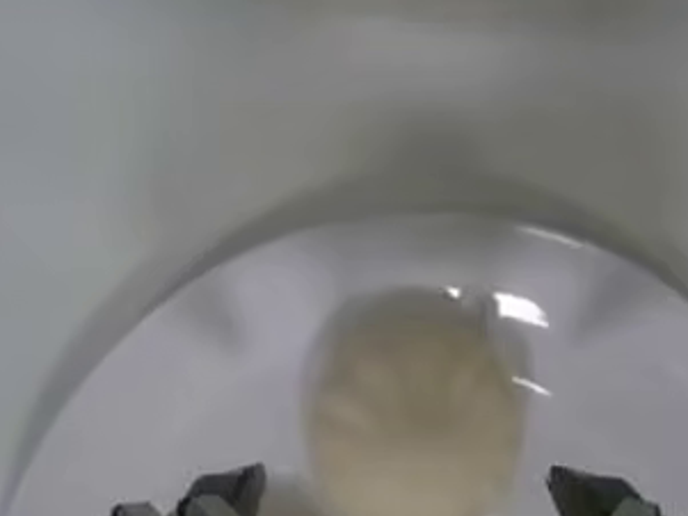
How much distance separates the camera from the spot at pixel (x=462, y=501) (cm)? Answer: 27.4 cm.
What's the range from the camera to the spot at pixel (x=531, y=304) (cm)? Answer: 27.1 cm.
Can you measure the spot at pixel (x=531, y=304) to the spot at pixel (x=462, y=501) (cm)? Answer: 7.8 cm.
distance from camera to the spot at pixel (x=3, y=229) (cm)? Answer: 28.8 cm.
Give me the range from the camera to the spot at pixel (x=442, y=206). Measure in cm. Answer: 29.1 cm.
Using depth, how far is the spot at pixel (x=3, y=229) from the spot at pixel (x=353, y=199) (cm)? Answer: 13.3 cm.
